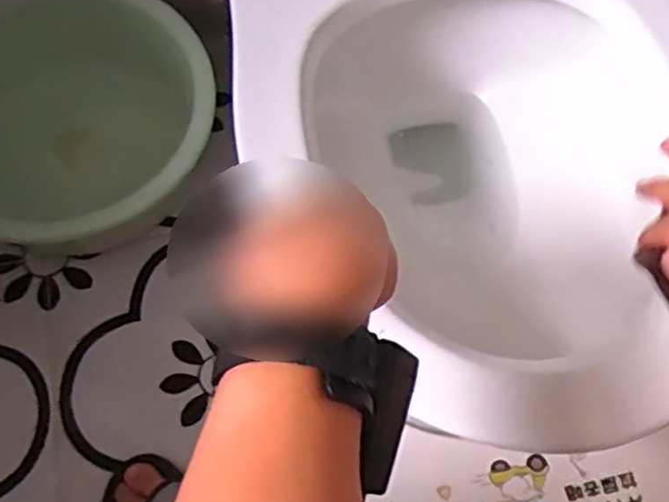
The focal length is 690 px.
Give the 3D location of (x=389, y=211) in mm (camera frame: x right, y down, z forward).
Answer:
(54, -38, 683)

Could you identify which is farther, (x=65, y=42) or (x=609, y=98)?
(x=65, y=42)

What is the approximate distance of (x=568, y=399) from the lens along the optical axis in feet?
1.462

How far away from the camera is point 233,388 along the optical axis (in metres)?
0.270

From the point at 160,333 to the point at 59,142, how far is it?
0.882ft

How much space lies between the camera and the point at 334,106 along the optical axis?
26.33 inches

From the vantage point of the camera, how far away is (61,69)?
867 mm

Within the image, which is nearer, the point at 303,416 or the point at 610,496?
the point at 303,416

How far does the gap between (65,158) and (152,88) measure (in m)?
0.145

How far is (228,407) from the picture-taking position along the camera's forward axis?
10.48 inches

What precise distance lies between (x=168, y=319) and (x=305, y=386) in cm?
66.8

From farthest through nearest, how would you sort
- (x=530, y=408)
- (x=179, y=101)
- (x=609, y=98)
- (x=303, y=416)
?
(x=179, y=101) → (x=609, y=98) → (x=530, y=408) → (x=303, y=416)

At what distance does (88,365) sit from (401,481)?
1.384 ft

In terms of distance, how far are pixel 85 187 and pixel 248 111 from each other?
432 mm

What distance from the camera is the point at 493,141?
705 mm

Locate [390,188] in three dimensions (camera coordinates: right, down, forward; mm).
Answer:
(56, -62, 696)

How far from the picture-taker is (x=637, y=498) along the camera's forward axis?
0.632 metres

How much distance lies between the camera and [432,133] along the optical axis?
28.72 inches

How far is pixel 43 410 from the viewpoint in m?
0.818

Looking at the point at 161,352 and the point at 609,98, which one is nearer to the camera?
the point at 609,98

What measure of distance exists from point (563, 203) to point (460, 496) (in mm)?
285

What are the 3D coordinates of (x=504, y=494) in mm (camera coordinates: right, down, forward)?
(156, 223, 630)

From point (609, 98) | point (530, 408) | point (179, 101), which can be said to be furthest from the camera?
point (179, 101)
